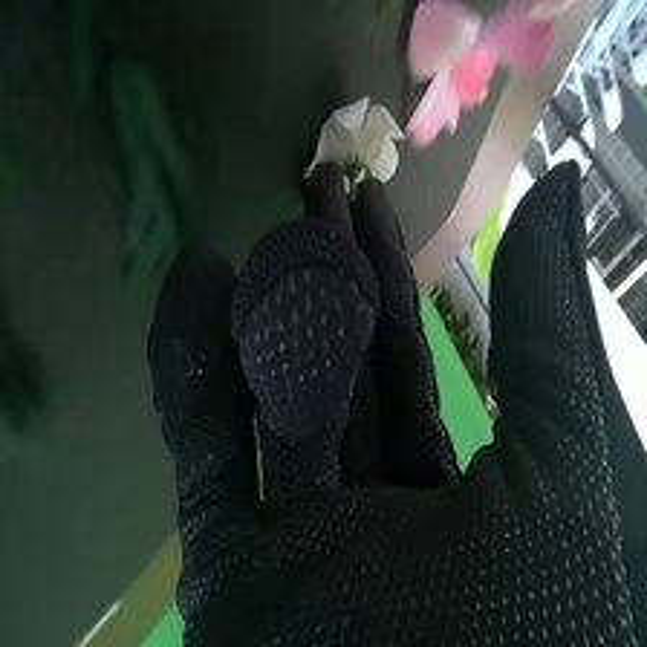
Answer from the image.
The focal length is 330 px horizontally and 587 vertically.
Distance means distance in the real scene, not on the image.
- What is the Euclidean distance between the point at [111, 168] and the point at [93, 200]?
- That's roughly 0.7 cm.
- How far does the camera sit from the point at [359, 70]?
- 14.3 cm.
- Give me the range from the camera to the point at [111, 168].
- Somewhere near 9.2 cm.
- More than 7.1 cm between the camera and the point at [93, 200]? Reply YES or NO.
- YES
